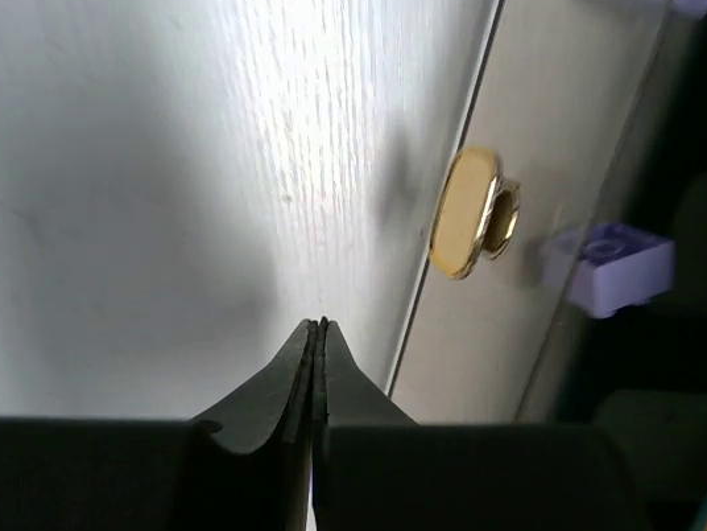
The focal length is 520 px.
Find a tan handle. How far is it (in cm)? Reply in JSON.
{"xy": [476, 218], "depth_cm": 14.8}
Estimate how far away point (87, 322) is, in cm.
18.1
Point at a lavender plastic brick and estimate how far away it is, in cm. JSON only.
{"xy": [625, 264], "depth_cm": 20.2}
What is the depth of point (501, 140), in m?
0.196
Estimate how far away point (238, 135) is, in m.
0.172
